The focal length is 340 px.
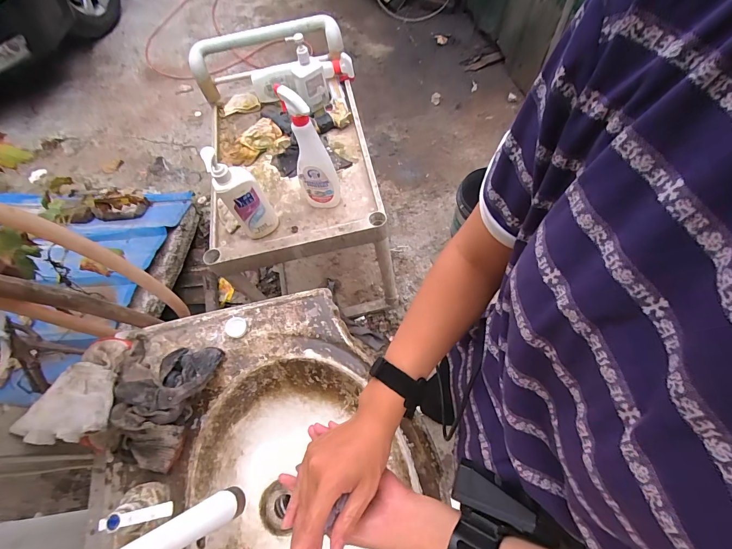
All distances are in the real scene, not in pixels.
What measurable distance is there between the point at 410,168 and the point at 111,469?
1499 mm

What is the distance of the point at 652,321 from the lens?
166 mm

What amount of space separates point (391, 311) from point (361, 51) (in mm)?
1566

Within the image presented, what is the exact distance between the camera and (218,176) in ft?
2.260

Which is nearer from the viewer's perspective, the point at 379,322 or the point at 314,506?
the point at 314,506

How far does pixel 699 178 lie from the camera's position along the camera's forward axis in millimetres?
142

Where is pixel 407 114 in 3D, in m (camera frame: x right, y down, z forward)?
(0.210, -0.818, 1.759)

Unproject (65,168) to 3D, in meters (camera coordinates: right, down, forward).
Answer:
(-1.565, -0.551, 1.795)

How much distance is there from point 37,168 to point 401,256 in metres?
1.934

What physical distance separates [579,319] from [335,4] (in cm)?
255.1

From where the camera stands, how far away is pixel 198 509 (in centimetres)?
26.0

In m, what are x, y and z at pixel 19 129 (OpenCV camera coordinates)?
(-1.882, -0.788, 1.874)

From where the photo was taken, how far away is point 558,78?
19.7cm

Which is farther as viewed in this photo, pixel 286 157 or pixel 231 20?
pixel 231 20

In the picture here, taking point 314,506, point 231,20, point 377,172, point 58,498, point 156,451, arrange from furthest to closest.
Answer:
point 231,20 > point 377,172 > point 58,498 > point 156,451 > point 314,506

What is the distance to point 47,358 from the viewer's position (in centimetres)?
106.2

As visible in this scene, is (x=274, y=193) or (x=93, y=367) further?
(x=274, y=193)

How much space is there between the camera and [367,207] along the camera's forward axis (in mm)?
855

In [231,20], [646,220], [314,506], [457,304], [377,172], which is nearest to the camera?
[646,220]

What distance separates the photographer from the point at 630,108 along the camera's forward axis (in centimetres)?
16.8

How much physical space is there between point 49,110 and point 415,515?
2783 mm

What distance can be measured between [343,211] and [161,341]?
19.45 inches

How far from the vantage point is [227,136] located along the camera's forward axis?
102.7cm
